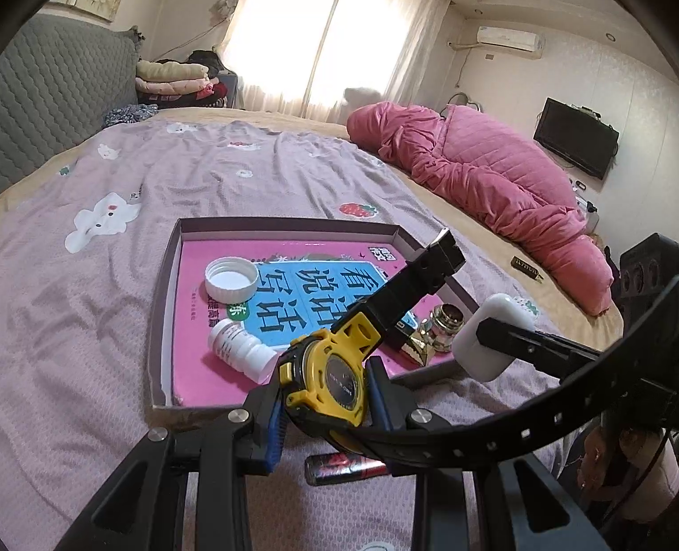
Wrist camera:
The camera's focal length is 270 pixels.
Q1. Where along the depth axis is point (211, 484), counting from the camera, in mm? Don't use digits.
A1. Forty-six millimetres.

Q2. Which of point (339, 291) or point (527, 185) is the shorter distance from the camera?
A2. Point (339, 291).

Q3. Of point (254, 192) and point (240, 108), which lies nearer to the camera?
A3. Point (254, 192).

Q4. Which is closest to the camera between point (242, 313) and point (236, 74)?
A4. Point (242, 313).

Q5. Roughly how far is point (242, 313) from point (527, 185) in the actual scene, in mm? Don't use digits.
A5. One thousand twenty-two millimetres.

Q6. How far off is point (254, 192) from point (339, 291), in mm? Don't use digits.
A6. Two hundred sixty-five millimetres.

